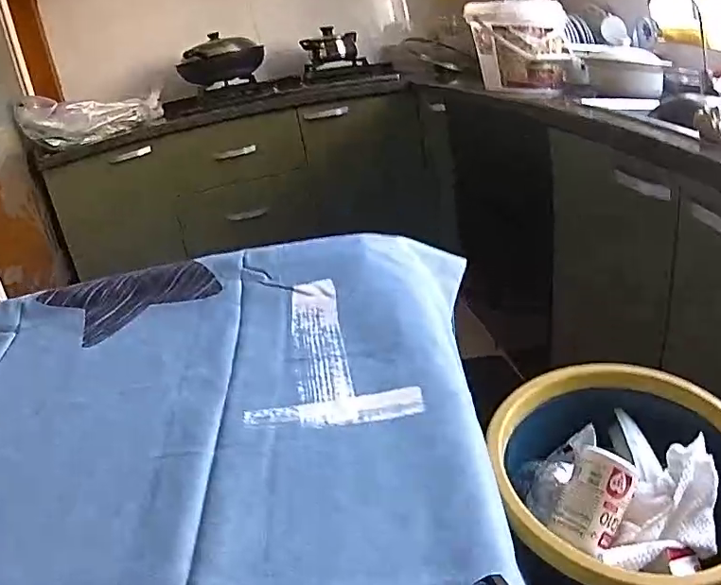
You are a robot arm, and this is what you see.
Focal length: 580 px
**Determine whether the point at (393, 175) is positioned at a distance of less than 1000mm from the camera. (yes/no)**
no

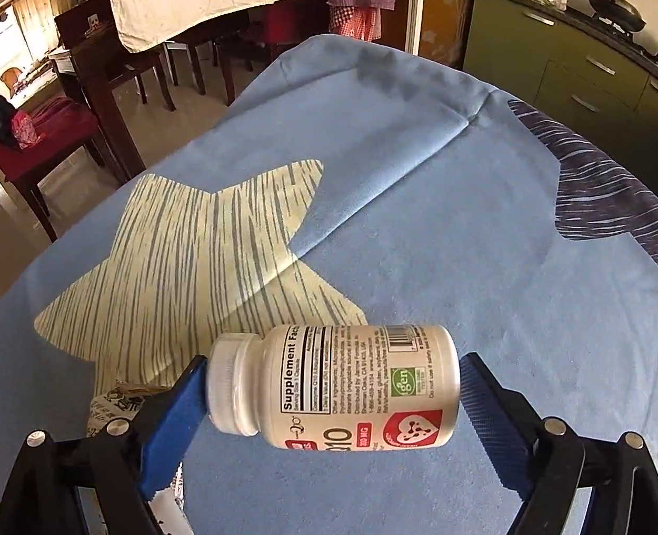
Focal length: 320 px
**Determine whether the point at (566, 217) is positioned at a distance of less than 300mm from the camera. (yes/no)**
yes

